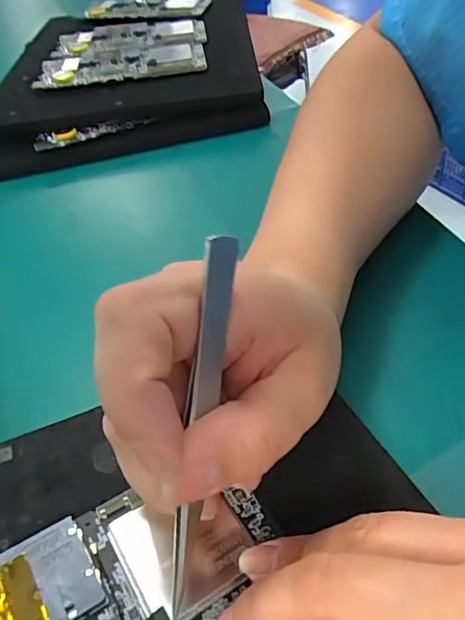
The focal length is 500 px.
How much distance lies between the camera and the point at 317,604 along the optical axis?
0.124 metres

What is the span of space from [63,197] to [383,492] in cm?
33.1

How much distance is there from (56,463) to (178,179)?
0.899ft

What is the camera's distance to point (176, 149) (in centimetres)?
41.6

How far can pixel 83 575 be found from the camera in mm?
167

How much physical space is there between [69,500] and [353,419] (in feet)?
0.390

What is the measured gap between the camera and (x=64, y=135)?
407mm

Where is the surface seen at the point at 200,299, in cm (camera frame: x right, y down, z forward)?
(-0.8, -0.3, 13.0)

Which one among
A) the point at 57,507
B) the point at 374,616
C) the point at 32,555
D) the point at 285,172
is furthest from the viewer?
the point at 285,172

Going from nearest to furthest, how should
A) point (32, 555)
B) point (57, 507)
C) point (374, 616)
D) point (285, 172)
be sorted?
point (374, 616)
point (32, 555)
point (57, 507)
point (285, 172)

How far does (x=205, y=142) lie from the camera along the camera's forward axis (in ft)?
1.362

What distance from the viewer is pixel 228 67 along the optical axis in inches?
17.28

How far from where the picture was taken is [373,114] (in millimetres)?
272

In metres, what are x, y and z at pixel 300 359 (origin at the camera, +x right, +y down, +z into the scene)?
(0.022, 0.016, 0.158)

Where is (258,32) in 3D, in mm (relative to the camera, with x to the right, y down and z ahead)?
(56, -593, 1070)

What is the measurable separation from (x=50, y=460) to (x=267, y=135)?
310mm

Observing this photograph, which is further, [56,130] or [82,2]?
[82,2]

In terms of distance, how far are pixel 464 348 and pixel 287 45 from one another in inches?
40.94

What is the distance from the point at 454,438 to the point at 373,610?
0.114m

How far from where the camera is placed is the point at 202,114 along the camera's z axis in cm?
41.2

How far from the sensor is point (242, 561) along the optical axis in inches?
6.73

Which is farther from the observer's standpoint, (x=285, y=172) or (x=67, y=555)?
(x=285, y=172)

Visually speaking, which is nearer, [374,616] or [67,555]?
[374,616]
